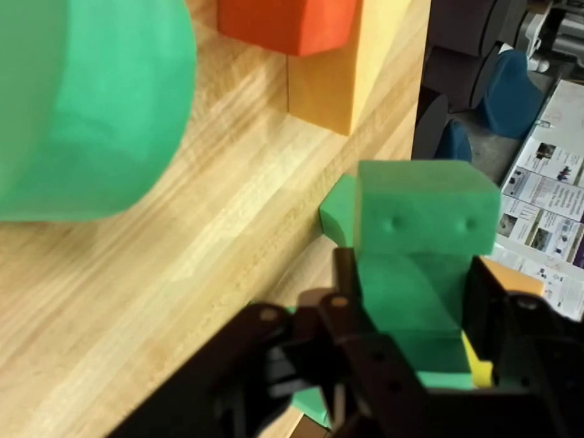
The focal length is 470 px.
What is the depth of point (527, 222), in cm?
378.6
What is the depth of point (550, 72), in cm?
502.6
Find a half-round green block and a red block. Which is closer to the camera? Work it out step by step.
Half-round green block: at (66, 94), depth ≈ 9.3 cm
Red block: at (297, 27), depth ≈ 15.6 cm
Compare the depths: 9.3 < 15.6
Closer to the camera: half-round green block
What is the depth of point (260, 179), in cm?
24.2
